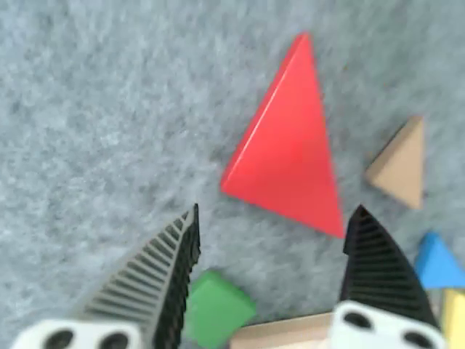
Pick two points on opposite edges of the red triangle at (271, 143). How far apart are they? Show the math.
True span ≈ 4.4 cm
Endpoints: (235, 150), (327, 134)
Span in the image = √((327 - 235)² + (150 - 134)²) = 93 px
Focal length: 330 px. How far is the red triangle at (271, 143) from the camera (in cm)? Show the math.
Depth = focal length · true span / span in the image = 330 · 4.4 / 93 = 15.6 cm
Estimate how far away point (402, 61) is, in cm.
14.5
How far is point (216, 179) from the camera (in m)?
0.15
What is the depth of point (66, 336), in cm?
7.2
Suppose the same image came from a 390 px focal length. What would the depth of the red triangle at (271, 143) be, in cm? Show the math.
Depth = focal length · true span / span in the image = 390 · 4.4 / 93 = 18.5 cm
